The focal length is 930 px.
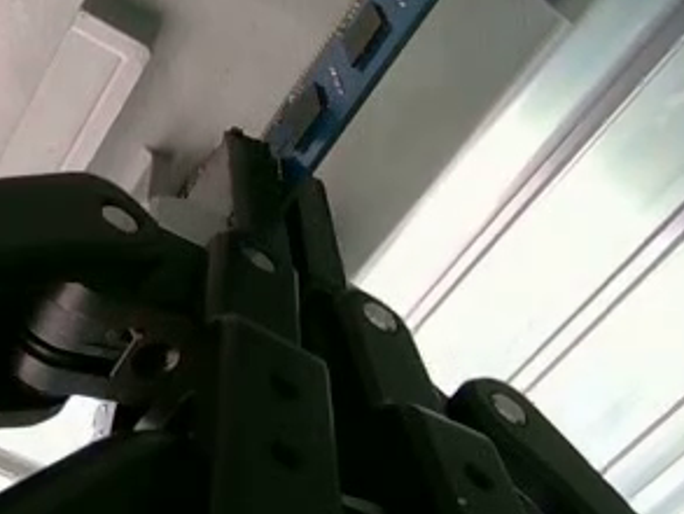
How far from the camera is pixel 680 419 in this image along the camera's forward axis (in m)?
0.277

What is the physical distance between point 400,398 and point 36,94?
0.119m

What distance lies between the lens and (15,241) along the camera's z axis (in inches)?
3.78

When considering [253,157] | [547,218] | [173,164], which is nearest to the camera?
[253,157]

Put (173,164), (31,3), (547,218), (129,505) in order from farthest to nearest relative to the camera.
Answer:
(547,218) > (173,164) > (31,3) > (129,505)

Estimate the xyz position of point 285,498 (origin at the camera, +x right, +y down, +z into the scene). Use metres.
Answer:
(-0.005, 0.021, 0.079)

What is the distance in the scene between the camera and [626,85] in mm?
222

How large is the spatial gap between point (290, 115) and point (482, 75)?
0.219 ft

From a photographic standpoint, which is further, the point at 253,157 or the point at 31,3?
the point at 31,3

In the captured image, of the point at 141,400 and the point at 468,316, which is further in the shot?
the point at 468,316

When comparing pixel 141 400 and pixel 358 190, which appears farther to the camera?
pixel 358 190

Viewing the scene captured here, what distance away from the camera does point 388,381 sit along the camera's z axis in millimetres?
116

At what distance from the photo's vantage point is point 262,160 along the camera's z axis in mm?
158

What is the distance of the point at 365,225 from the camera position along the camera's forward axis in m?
0.230

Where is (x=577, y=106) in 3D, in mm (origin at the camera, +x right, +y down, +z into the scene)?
(53, -35, 224)

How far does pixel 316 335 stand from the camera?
0.419 ft

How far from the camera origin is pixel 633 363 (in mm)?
266

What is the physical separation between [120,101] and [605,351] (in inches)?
5.82

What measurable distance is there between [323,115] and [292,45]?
54 mm

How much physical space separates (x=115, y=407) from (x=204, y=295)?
0.057 ft

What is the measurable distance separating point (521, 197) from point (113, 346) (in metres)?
0.146

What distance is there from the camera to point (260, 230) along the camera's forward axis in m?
0.136

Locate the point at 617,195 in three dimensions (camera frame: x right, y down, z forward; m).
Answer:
(0.066, -0.015, 0.237)
